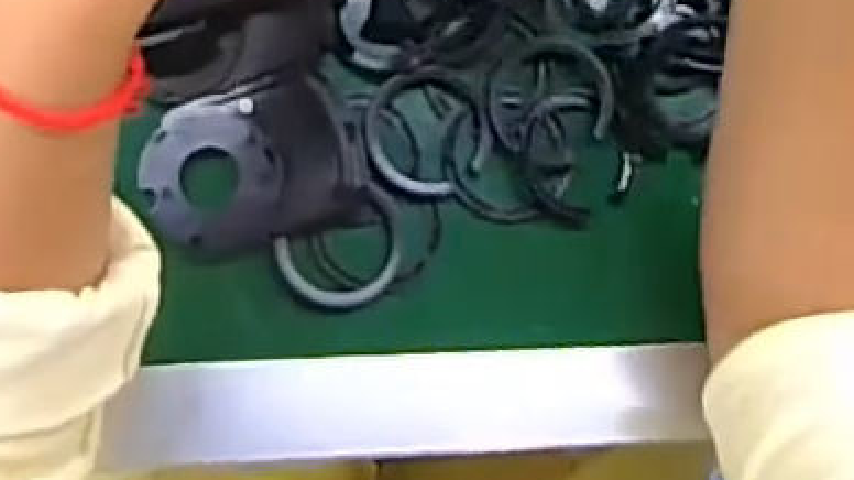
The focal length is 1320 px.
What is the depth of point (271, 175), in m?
0.494
